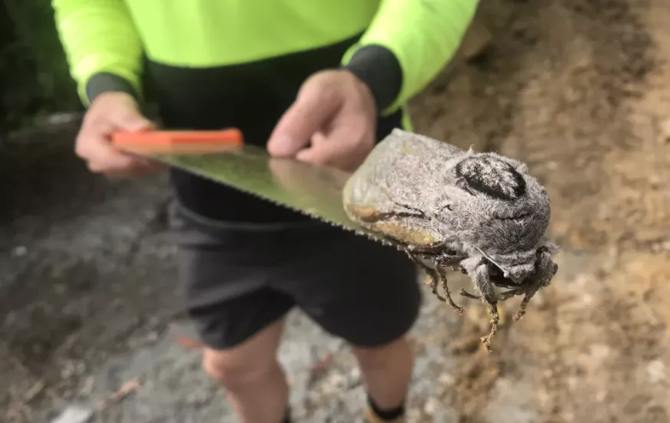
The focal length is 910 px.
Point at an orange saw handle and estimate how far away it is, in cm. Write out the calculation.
Location: (178, 140)
Edge pixels: (112, 142), (242, 139)
Span in the image = √((242 − 112)² + (142 − 139)²) = 130 px
Physical span ≈ 16.3 cm
Depth = focal length × physical span ÷ span in the image = 910 × 16.3 ÷ 130 = 114.1 cm
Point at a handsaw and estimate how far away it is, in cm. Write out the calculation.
Location: (250, 170)
Edge pixels: (114, 133), (392, 244)
Span in the image = √((392 − 114)² + (244 − 133)²) = 299 px
Physical span ≈ 34.5 cm
Depth = focal length × physical span ÷ span in the image = 910 × 34.5 ÷ 299 = 105.0 cm
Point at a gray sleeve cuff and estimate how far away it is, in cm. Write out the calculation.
Location: (378, 73)
Edge pixels: (362, 47), (394, 100)
Span in the image = √((394 − 362)² + (100 − 47)²) = 62 px
Physical span ≈ 7.8 cm
Depth = focal length × physical span ÷ span in the image = 910 × 7.8 ÷ 62 = 114.5 cm
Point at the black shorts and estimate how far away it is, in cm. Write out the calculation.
Location: (293, 278)
Edge pixels: (180, 264), (419, 296)
Span in the image = √((419 − 180)² + (296 − 264)²) = 241 px
Physical span ≈ 36.5 cm
Depth = focal length × physical span ÷ span in the image = 910 × 36.5 ÷ 241 = 137.8 cm
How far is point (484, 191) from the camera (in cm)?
77.9
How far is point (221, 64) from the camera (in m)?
1.234
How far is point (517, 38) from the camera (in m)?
1.818
